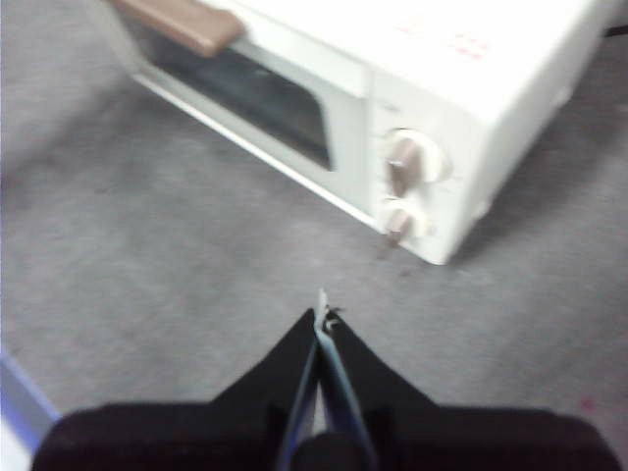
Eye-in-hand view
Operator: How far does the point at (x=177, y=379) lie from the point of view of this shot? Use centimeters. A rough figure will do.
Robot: 35 cm
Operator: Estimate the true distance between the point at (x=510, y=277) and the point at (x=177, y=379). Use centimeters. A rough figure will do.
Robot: 28 cm
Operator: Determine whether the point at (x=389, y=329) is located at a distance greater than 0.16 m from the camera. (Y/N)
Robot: Y
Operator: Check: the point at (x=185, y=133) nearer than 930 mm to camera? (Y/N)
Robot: Y
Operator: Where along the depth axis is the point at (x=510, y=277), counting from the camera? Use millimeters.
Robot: 354 mm
